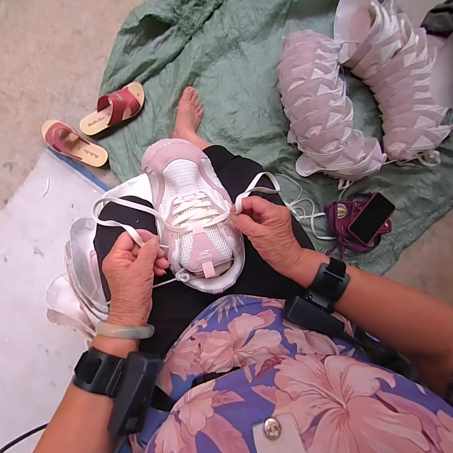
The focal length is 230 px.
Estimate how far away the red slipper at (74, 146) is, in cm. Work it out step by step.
Opposite edges: (42, 125), (105, 164)
Real size parallel to the image plane ≈ 22.6 cm
Size in the image = √((105 − 42)² + (164 − 125)²) = 74 px
Depth = focal length × real size ÷ size in the image = 230 × 22.6 ÷ 74 = 70.2 cm
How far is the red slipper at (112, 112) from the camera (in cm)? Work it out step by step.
Opposite edges: (79, 124), (144, 95)
Real size parallel to the image plane ≈ 22.0 cm
Size in the image = √((144 − 79)² + (124 − 95)²) = 71 px
Depth = focal length × real size ÷ size in the image = 230 × 22.0 ÷ 71 = 71.3 cm
